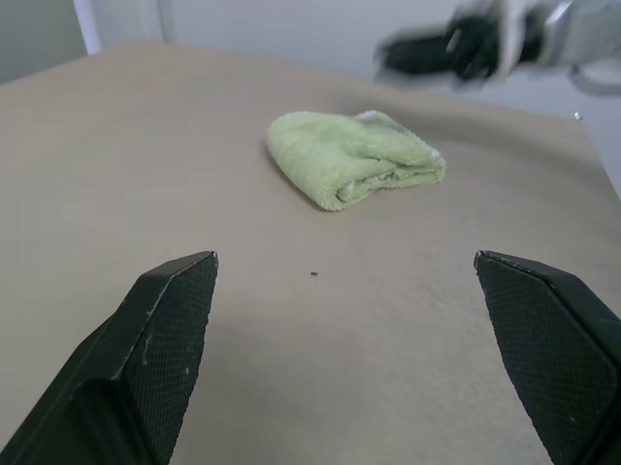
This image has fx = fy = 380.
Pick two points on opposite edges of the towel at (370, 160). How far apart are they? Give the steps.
Real span: about 17.6 cm
Edge pixels: (275, 162), (445, 160)
Span in the image = sqrt((445 - 275)^2 + (162 - 160)^2) = 170 px
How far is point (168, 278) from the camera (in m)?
0.074
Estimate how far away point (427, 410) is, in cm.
21.7
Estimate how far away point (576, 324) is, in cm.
6.4
